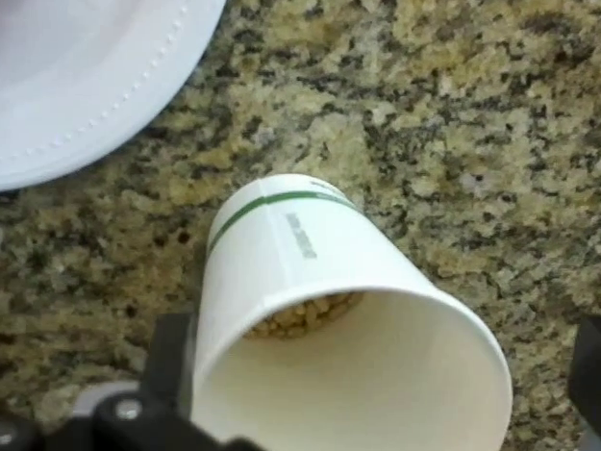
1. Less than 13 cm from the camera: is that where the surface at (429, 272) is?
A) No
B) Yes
A
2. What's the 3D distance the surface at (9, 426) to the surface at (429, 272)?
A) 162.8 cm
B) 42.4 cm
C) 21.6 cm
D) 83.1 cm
C
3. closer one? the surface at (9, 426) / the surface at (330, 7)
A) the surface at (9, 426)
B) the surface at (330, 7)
A
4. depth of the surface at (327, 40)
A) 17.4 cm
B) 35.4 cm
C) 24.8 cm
C
